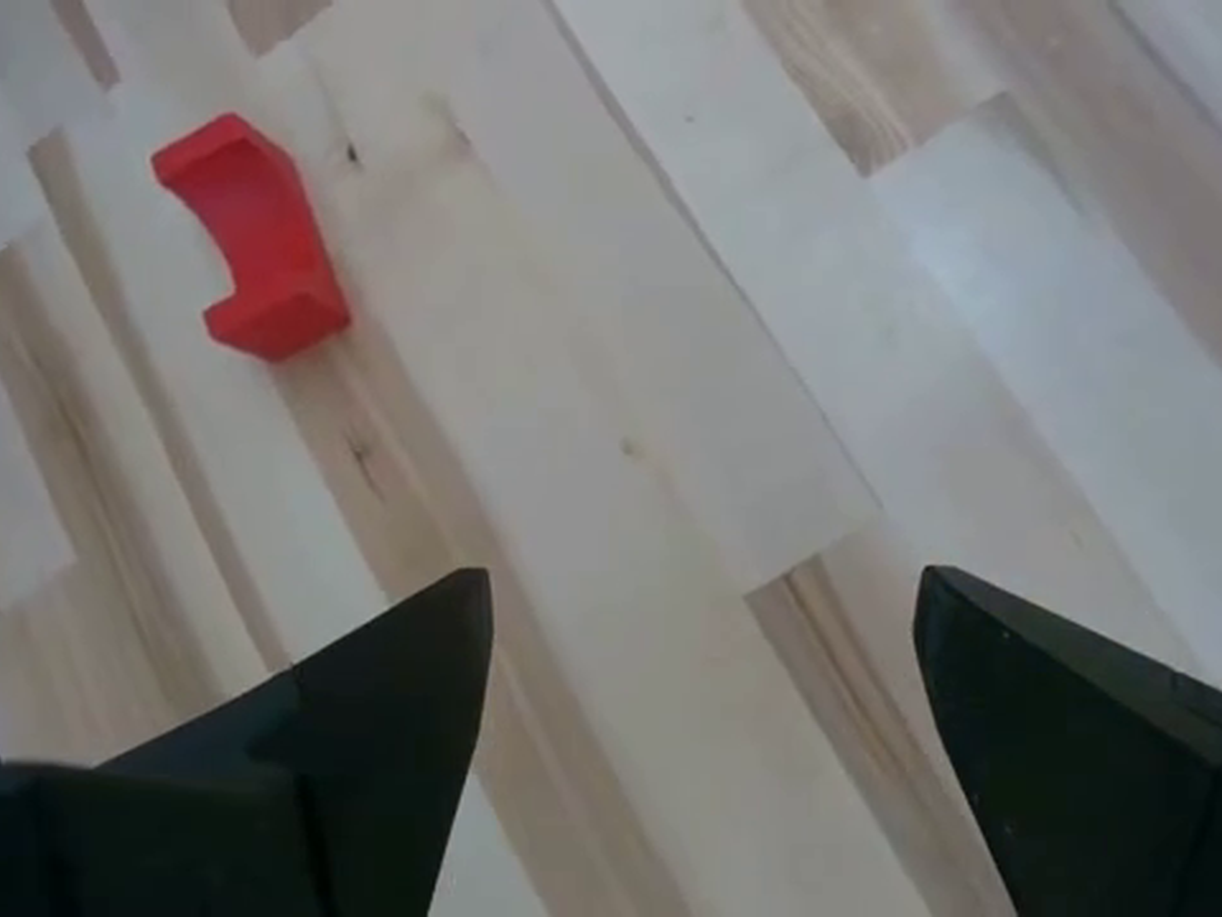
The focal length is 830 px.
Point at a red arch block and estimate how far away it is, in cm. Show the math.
Location: (225, 169)
Endpoints: (207, 127), (292, 356)
Size in pixels = √((292 − 207)² + (356 − 127)²) = 244 px
Actual size ≈ 6.8 cm
Depth = focal length × actual size / size in pixels = 830 × 6.8 / 244 = 23.1 cm
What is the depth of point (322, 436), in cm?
24.9
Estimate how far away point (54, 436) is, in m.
0.269
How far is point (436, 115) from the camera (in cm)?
25.2
